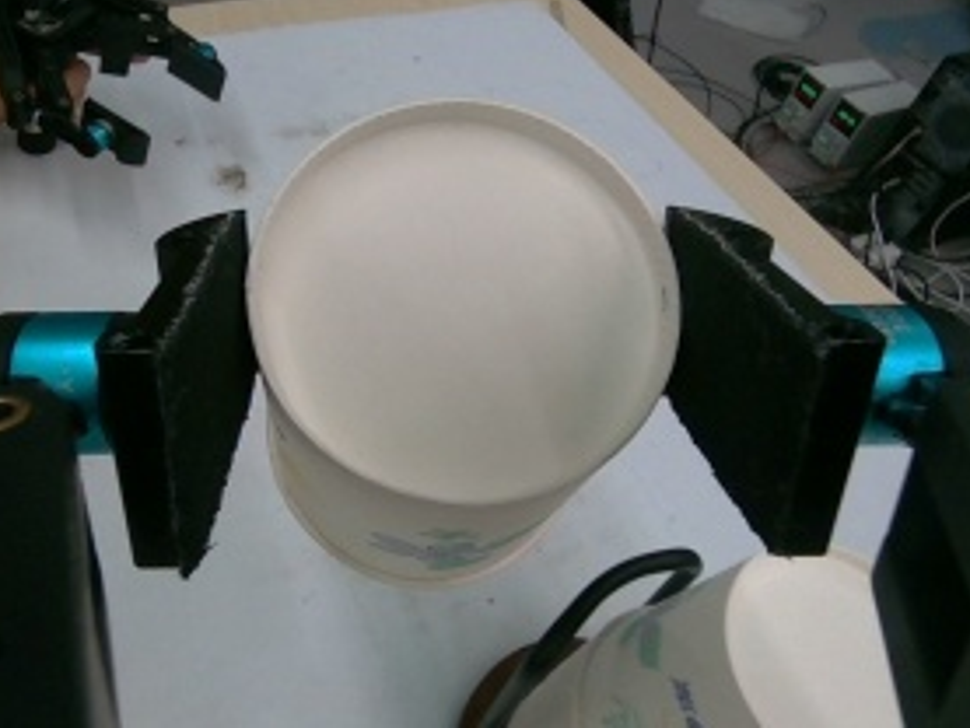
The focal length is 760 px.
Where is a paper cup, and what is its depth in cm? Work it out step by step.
Pixel: (463, 288)
Opposite edges: (291, 183), (590, 472)
Apparent size = √((590 − 291)² + (472 − 183)²) = 416 px
True size ≈ 5.5 cm
Distance from the camera = focal length × true size / apparent size = 760 × 5.5 / 416 = 10.0 cm
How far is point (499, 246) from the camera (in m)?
0.104
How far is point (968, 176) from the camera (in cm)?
139.4
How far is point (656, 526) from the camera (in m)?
0.377
